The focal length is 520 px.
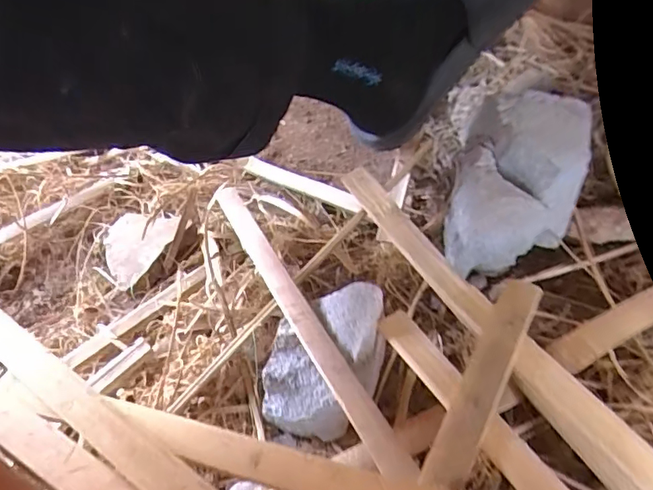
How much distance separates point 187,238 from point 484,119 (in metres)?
0.319

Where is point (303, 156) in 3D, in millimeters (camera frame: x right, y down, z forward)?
(-27, -105, 619)

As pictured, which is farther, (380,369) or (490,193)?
(490,193)

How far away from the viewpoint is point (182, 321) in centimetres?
44.5

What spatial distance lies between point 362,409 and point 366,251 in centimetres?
20.2

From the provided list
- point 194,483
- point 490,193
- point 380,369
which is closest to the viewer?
point 194,483

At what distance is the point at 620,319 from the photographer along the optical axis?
40.9 cm

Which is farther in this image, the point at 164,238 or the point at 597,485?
the point at 164,238

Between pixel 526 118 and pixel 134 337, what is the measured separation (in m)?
0.408

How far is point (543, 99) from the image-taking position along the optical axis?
0.520 meters

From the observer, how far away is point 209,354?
0.422 meters

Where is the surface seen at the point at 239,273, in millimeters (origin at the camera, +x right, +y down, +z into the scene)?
(-75, 24, 453)

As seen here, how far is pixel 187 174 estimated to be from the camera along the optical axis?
1.887ft

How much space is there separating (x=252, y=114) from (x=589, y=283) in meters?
0.330

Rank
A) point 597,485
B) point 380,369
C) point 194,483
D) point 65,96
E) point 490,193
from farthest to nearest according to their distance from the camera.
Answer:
point 490,193
point 380,369
point 597,485
point 65,96
point 194,483

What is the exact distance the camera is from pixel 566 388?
0.315 m

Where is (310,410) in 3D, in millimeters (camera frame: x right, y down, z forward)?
(-11, 116, 369)

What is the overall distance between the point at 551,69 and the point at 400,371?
1.351 ft

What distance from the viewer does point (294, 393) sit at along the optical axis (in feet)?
1.228

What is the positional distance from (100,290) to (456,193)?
0.353 m

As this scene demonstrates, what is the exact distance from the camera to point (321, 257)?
0.458 m

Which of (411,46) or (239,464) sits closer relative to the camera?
(239,464)

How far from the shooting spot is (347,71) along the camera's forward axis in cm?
45.0
